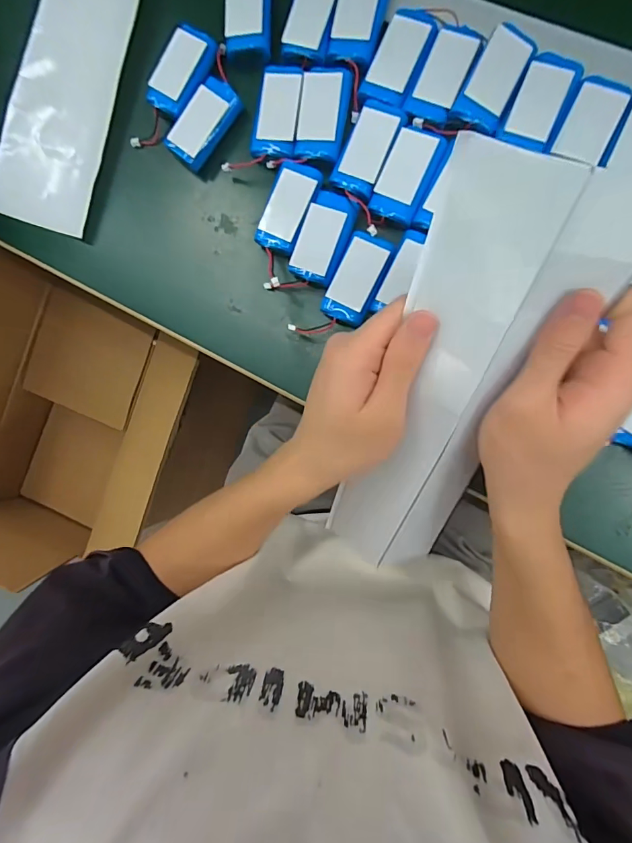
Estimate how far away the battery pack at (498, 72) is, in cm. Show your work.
Endpoints: (518, 30), (470, 126)
Real span ~ 7.7 cm
Apparent span = sqrt((518 - 470)**2 + (126 - 30)**2) = 107 px
Focal length ~ 420 px
Depth = focal length * real span / apparent span = 420 * 7.7 / 107 = 30.2 cm
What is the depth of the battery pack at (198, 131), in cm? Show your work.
Endpoints: (229, 85), (178, 159)
Real span ~ 7.4 cm
Apparent span = sqrt((229 - 178)**2 + (159 - 85)**2) = 90 px
Depth = focal length * real span / apparent span = 420 * 7.4 / 90 = 34.5 cm
